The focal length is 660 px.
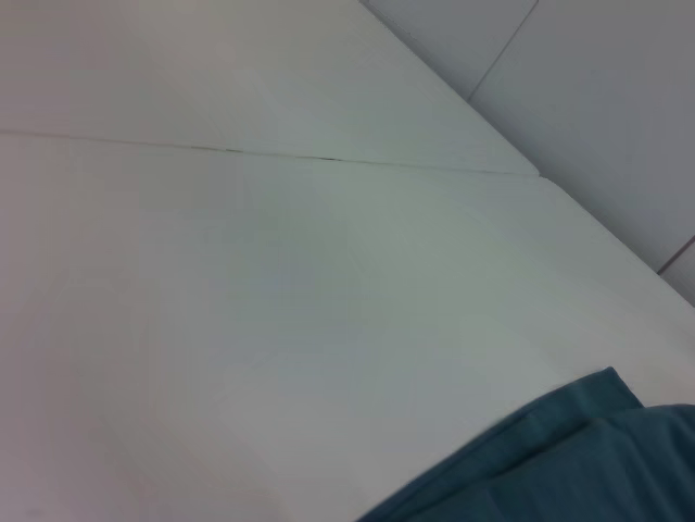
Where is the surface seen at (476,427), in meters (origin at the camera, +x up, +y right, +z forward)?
(-0.101, 0.084, 0.412)

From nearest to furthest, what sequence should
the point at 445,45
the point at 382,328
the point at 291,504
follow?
the point at 291,504 < the point at 382,328 < the point at 445,45

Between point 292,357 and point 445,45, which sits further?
point 445,45

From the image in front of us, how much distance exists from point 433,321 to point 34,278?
0.895 ft

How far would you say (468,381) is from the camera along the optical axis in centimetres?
44.8

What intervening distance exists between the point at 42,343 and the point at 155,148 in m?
0.206

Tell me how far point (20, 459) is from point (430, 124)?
0.698 m

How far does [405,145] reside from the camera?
2.452 feet

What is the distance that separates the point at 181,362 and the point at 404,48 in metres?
0.894

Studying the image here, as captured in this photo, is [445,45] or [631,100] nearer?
[631,100]

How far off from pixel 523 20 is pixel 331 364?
80.8cm

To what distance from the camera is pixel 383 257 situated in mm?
517

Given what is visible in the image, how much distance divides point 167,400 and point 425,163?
494 millimetres

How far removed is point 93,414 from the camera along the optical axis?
0.919ft

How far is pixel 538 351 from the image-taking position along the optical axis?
0.534m

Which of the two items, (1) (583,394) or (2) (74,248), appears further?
(1) (583,394)

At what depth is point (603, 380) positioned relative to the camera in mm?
526

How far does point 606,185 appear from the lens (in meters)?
0.954

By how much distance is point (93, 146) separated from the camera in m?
0.426

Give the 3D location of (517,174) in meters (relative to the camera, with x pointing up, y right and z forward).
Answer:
(0.122, 0.238, 0.891)

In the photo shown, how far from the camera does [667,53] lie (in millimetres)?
887

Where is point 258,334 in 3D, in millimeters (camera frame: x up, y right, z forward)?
(-39, -46, 372)

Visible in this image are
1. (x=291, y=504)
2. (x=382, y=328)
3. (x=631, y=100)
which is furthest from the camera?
(x=631, y=100)
